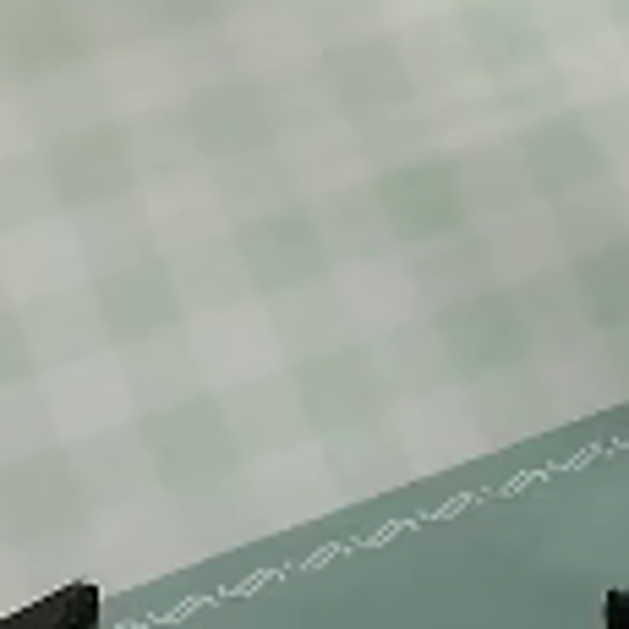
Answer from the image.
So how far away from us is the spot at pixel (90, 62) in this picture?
711 mm
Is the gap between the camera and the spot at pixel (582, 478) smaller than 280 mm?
nope
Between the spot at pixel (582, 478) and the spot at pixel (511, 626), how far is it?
82 mm
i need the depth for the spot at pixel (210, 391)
653 mm
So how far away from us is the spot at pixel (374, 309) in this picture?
668 mm
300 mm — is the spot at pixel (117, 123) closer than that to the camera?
nope
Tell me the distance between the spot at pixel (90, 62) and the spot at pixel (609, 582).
379 mm
